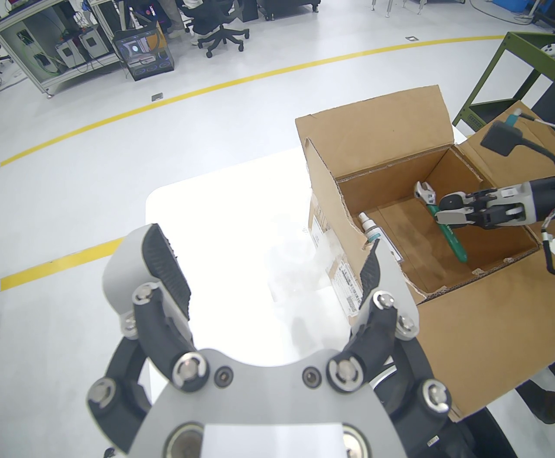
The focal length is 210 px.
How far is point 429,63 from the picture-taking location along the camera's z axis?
1911mm

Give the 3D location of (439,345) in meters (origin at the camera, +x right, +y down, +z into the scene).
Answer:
(0.198, 0.132, 0.226)

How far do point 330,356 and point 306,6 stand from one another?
14.514 feet

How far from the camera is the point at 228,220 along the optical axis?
0.552 metres

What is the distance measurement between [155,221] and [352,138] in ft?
1.738

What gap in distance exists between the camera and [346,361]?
0.060m

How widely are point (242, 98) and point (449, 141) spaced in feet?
6.158

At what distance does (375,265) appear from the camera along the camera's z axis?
0.107 meters

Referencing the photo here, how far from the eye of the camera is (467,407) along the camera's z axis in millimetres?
187

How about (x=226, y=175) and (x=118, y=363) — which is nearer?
(x=118, y=363)

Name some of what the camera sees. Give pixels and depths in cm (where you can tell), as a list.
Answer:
- wrench (445,227)
- box (381,143): 37.8 cm
- small white spray bottle (370,227): 43.1 cm

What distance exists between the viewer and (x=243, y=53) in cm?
225.6

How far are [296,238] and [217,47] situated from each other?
9.888 ft

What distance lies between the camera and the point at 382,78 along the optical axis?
182.9 centimetres

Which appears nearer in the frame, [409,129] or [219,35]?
[409,129]

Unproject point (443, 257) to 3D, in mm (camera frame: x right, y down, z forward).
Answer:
(391, 59, 447)

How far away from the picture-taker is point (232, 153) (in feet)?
5.006

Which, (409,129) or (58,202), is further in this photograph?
(58,202)
